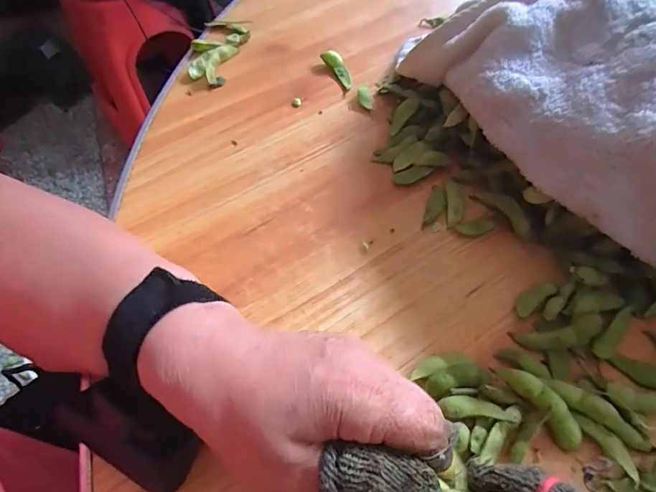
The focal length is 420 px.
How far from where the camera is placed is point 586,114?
234 mm

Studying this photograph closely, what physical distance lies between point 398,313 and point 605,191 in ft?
0.441

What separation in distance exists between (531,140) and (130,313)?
0.240m

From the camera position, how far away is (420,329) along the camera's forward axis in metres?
0.264

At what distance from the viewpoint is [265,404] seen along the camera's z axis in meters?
0.165

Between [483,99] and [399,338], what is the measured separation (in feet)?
0.532

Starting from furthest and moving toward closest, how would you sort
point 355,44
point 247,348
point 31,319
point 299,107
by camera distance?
1. point 355,44
2. point 299,107
3. point 31,319
4. point 247,348

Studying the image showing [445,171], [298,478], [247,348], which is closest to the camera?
[298,478]

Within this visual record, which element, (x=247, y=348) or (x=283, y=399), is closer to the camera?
(x=283, y=399)

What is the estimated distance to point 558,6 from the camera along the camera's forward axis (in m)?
0.269

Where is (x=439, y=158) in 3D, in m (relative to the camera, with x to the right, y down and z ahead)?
(0.085, -0.066, 0.320)

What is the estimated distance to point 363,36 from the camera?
420 millimetres

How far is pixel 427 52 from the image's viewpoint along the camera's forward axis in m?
0.316

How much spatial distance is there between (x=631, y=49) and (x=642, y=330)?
166 mm

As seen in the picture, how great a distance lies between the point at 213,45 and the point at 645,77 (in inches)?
13.51

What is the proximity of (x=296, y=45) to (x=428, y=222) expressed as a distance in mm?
234

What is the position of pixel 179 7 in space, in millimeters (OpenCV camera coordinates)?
(-359, -575, 1016)

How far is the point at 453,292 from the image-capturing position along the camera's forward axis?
0.906 feet

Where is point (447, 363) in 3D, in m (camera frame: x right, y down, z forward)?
(0.070, 0.069, 0.247)

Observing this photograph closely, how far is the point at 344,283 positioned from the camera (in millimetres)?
282

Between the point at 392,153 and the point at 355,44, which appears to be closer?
the point at 392,153

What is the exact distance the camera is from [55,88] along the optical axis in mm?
1477
